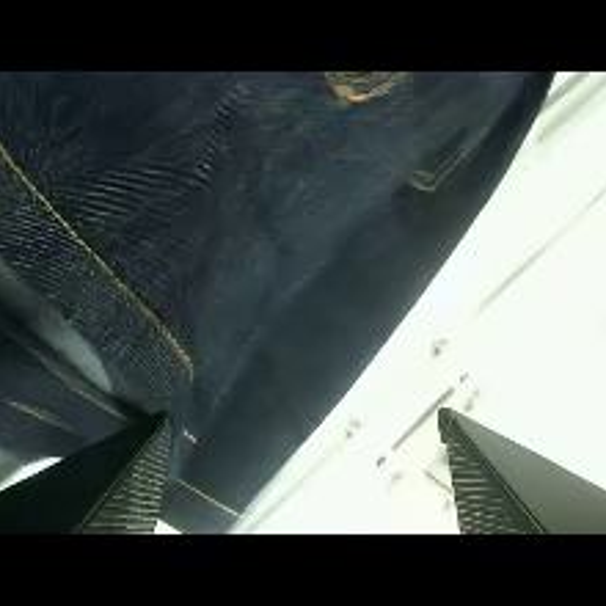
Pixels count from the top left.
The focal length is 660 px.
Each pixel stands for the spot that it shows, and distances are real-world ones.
Can you estimate how far point 555,111 is from point 552,274?
roughly 4.5in

Is point 566,224 more than 10in from where the picture was taken? Yes or no?
yes

Roughly how far is point 398,433 from point 483,230 in the actual scene?
roughly 5.2in

Tell me the distance between the camera and point 541,252.
roughly 17.1in

